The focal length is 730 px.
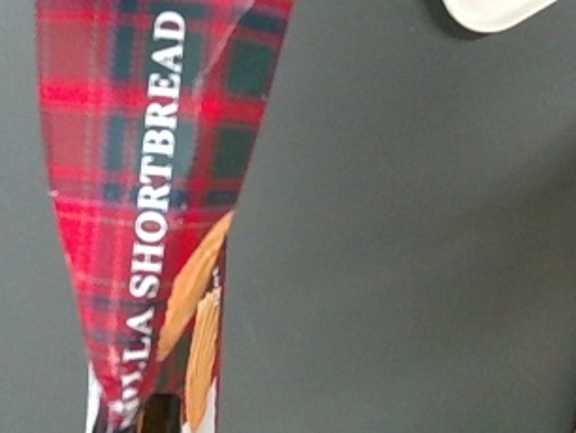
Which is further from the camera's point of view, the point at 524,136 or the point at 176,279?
the point at 524,136

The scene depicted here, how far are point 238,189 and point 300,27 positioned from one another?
15.04 inches

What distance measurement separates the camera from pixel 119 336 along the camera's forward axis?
115mm

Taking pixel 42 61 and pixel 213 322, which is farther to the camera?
pixel 213 322

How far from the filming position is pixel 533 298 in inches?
23.50

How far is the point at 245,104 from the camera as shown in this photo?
0.372 ft

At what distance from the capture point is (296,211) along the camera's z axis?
531 millimetres

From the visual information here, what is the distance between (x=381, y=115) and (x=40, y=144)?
0.23 m

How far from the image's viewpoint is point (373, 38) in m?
0.49

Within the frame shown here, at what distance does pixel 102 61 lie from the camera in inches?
4.25

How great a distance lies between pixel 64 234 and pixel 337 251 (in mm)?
443

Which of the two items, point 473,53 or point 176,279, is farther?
point 473,53

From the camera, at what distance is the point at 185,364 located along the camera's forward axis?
15.5 centimetres

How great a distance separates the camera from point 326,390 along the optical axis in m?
0.60

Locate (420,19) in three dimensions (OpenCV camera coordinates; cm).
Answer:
(8.6, -13.0, 49.4)

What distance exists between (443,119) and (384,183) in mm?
60

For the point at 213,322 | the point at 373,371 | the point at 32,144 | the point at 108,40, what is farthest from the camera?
the point at 373,371

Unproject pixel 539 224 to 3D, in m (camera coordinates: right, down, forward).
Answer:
(0.184, 0.006, 0.572)

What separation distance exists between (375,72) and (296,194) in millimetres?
100

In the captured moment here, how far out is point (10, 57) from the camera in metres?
0.45

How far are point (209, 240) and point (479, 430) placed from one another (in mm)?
577

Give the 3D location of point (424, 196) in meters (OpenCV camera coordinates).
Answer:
(0.097, -0.015, 0.545)

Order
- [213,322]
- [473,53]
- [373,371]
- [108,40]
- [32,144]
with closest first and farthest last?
[108,40] → [213,322] → [32,144] → [473,53] → [373,371]
